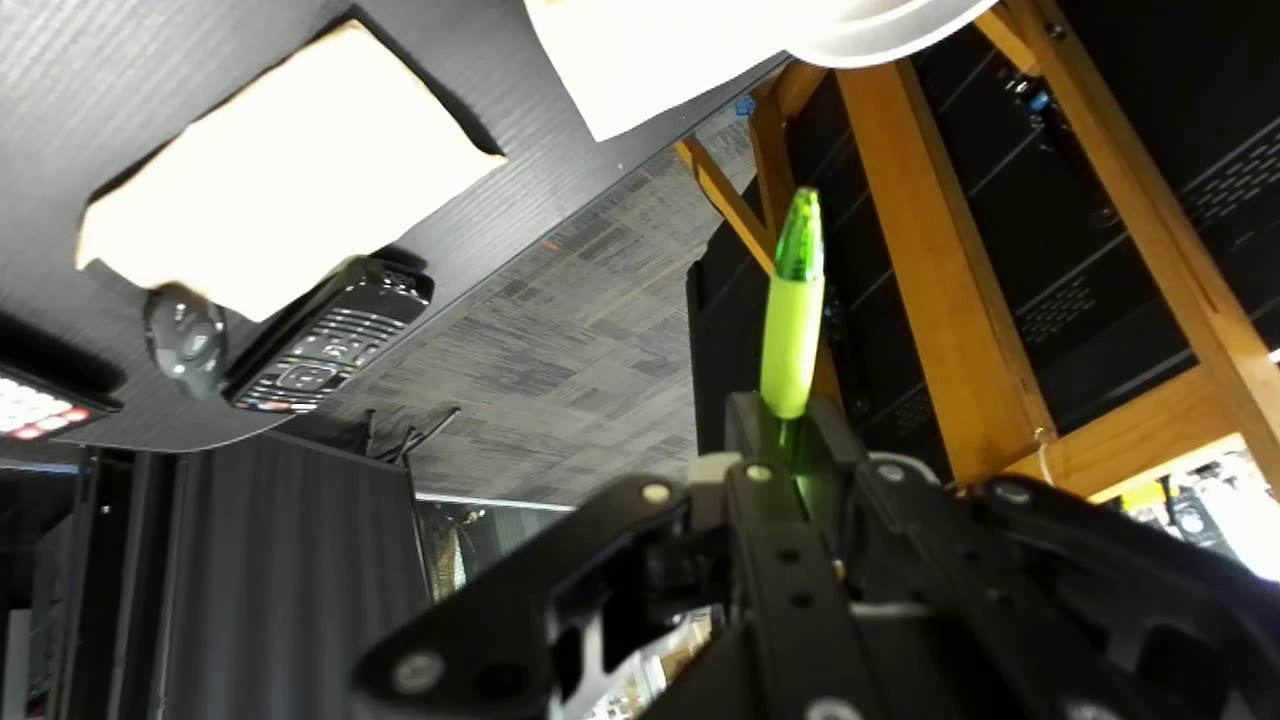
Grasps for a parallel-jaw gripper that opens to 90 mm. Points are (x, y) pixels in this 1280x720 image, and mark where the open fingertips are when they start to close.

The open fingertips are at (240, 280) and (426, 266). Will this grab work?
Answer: No

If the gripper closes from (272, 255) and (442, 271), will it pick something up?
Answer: No

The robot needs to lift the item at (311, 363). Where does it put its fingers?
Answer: [[242, 326], [395, 347]]

